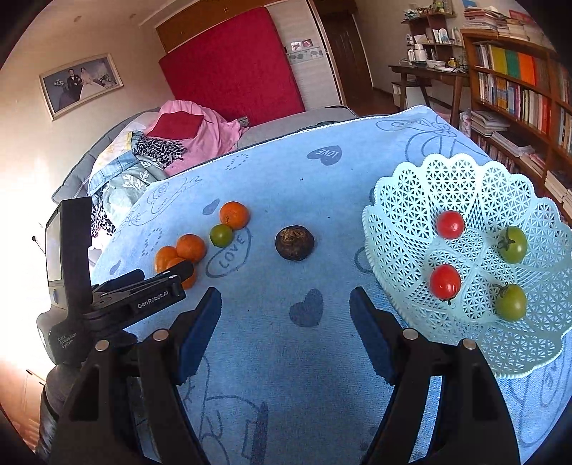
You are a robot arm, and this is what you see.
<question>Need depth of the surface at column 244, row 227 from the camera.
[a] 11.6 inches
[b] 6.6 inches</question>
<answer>a</answer>
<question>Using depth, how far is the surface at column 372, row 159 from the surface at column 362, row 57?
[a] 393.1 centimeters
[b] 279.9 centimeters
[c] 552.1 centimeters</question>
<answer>c</answer>
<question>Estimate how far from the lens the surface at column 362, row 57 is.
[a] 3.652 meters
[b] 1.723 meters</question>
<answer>a</answer>
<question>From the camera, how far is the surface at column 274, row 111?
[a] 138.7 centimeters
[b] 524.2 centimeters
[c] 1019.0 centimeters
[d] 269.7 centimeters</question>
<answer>d</answer>
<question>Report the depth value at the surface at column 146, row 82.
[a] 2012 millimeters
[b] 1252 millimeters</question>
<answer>a</answer>
